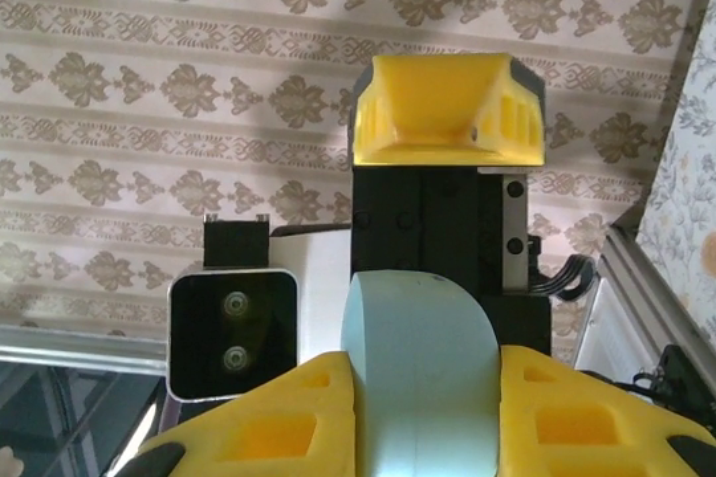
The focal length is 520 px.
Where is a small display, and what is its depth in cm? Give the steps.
Position in the image: (232, 318)
Endpoints: (170, 335), (295, 335)
Span in the image = 295 − 170 = 125 px
Physical span ≈ 3.9 cm
Depth = focal length × physical span ÷ span in the image = 520 × 3.9 ÷ 125 = 16.2 cm
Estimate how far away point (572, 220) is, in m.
0.702
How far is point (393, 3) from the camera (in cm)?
59.7
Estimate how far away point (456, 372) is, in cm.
8.4
